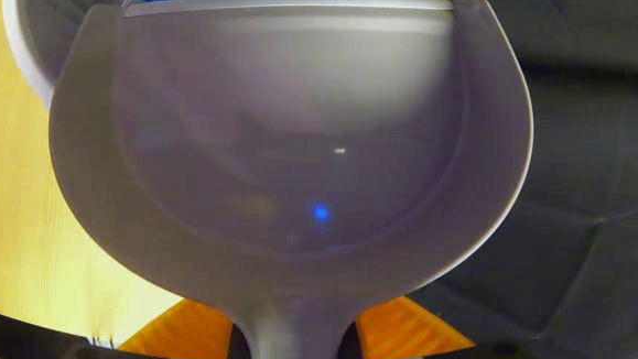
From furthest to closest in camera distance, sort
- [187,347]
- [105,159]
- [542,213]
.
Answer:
[542,213] > [105,159] > [187,347]

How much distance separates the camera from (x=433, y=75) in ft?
0.541

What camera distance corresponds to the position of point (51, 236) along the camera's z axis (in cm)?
34.5

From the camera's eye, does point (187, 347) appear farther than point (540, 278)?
No

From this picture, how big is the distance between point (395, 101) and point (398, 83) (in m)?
0.011

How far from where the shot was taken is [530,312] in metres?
0.618

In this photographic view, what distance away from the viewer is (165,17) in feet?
0.476

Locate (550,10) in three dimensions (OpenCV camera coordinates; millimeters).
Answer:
(298, -218, 322)

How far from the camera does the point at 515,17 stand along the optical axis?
391mm

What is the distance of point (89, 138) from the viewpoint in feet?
0.441

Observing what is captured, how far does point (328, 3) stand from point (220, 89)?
7.1 centimetres

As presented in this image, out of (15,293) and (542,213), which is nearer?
(15,293)

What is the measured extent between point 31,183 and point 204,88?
32.5 centimetres

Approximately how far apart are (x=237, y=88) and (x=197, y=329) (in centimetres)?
12.1

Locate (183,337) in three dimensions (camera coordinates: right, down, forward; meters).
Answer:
(-0.039, 0.057, 0.093)

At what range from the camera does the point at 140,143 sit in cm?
15.6

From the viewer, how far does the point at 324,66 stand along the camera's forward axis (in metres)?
0.159
